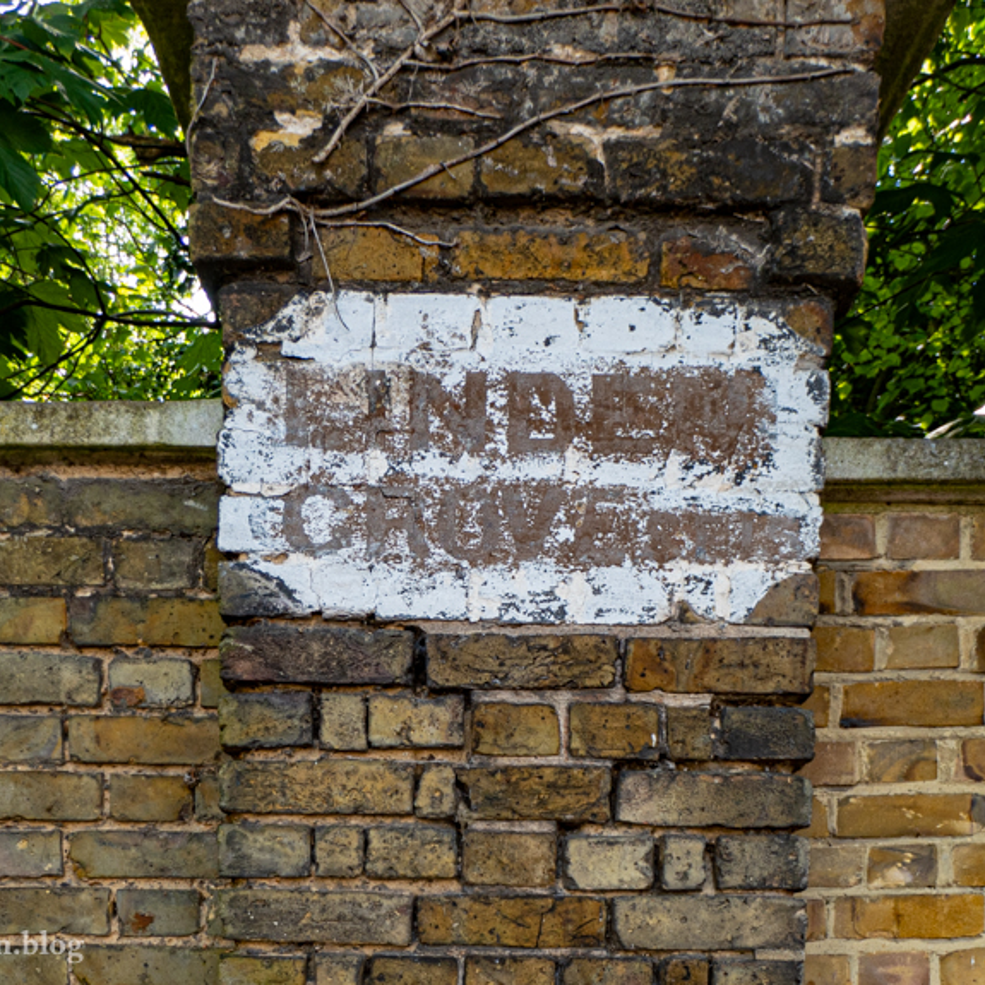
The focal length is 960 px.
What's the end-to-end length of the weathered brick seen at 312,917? Roughly 9 inches.
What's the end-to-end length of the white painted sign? Roughly 25 inches.
